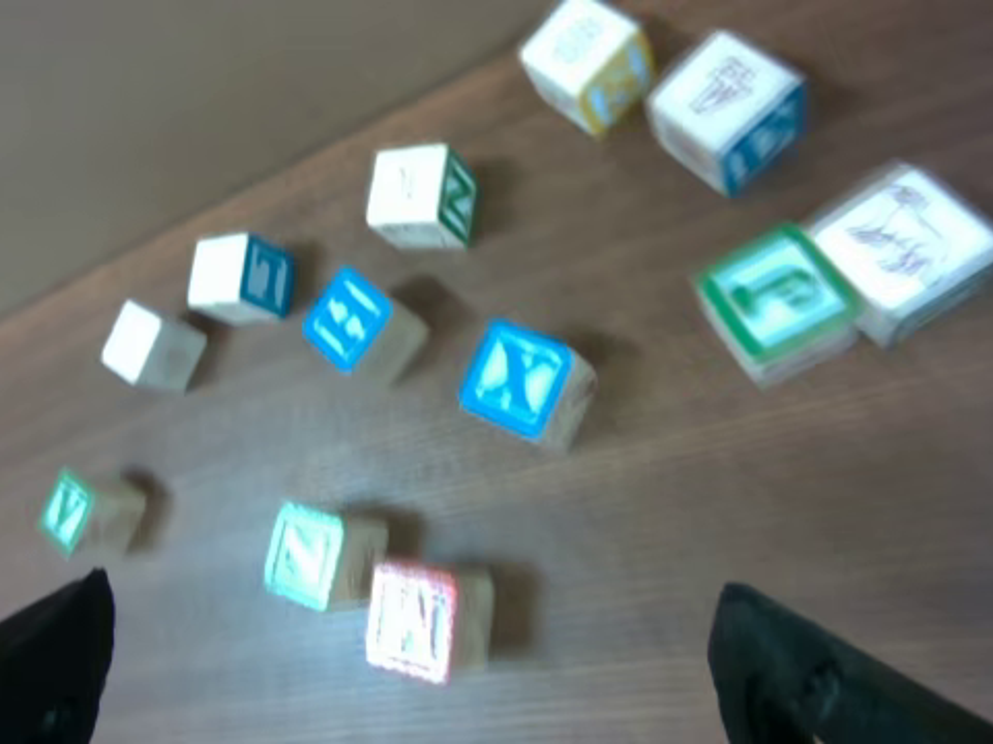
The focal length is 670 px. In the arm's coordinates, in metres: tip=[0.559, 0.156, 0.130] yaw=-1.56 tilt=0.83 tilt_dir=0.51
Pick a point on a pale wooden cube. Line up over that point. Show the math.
Pale wooden cube: at (917, 249)
Spot straight below the gripper: (610, 585)
Gap right in the image ≈ 0.088 m
Gap up in the image ≈ 0.083 m
Image right, in the arm's axes = (cos(yaw), sin(yaw)) = (cos(-1.56), sin(-1.56)) = (0.011, -1.000)
Image up, in the arm's axes = (-sin(yaw), cos(yaw)) = (1.000, 0.011)
Move = gap right × image right + gap up × image up = 0.088 × (0.011, -1.000) + 0.083 × (1.000, 0.011) = (0.084, -0.087) m
New position = tip + move = (0.559, 0.156) + (0.084, -0.087) = (0.643, 0.069) m
Distance to move = √(0.084² + (-0.087)²) = 0.121 m
Lined up before the move (within 0.02 m)? 0.121 ≥ 0.02, so no
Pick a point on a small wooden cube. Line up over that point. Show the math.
Small wooden cube: at (327, 546)
Spot straight below the gripper: (610, 585)
Gap right in the image ≈ -0.088 m
Gap up in the image ≈ 0.012 m
Image right, in the arm's axes = (cos(yaw), sin(yaw)) = (cos(-1.56), sin(-1.56)) = (0.011, -1.000)
Image up, in the arm's axes = (-sin(yaw), cos(yaw)) = (1.000, 0.011)
Move = gap right × image right + gap up × image up = -0.088 × (0.011, -1.000) + 0.012 × (1.000, 0.011) = (0.011, 0.088) m
New position = tip + move = (0.559, 0.156) + (0.011, 0.088) = (0.570, 0.244) m
Distance to move = √(0.011² + 0.088²) = 0.089 m
Lined up before the move (within 0.02 m)? 0.089 ≥ 0.02, so no
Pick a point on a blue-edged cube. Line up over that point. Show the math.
Blue-edged cube: at (530, 383)
Spot straight below the gripper: (610, 585)
Gap right in the image ≈ -0.013 m
Gap up in the image ≈ 0.060 m
Image right, in the arm's axes = (cos(yaw), sin(yaw)) = (cos(-1.56), sin(-1.56)) = (0.011, -1.000)
Image up, in the arm's axes = (-sin(yaw), cos(yaw)) = (1.000, 0.011)
Move = gap right × image right + gap up × image up = -0.013 × (0.011, -1.000) + 0.060 × (1.000, 0.011) = (0.060, 0.014) m
New position = tip + move = (0.559, 0.156) + (0.060, 0.014) = (0.619, 0.170) m
Distance to move = √(0.060² + 0.014²) = 0.062 m
Lined up before the move (within 0.02 m)? 0.062 ≥ 0.02, so no
